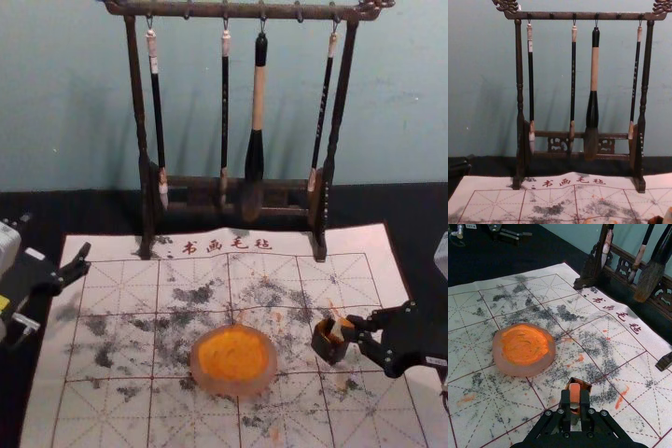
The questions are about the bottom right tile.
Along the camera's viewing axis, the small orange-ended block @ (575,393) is 154 mm out.
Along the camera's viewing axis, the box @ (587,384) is 216 mm out.
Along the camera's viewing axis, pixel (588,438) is 99 mm out.
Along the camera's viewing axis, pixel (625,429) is 217 mm out.
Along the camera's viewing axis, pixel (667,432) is 216 mm out.
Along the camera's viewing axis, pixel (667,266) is 389 mm out.
